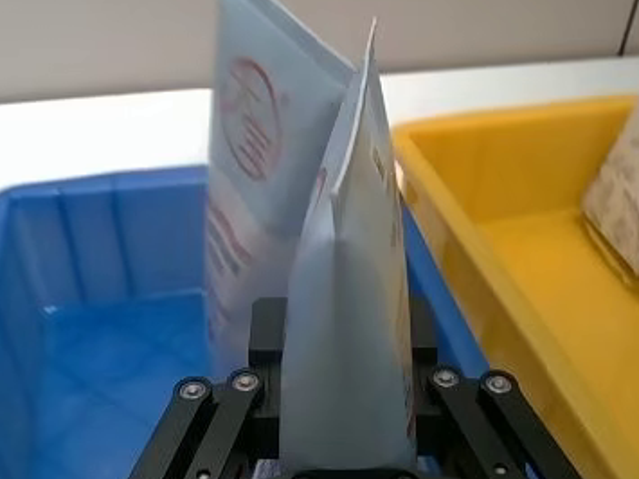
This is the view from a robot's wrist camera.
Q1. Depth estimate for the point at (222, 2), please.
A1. The depth is 21.7 cm.

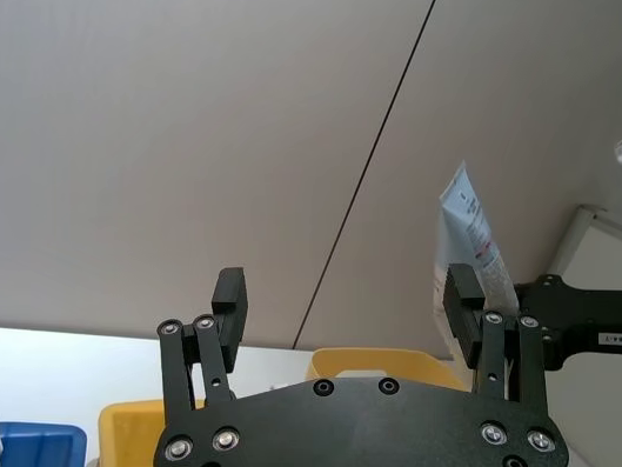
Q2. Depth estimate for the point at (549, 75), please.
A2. The depth is 61.7 cm.

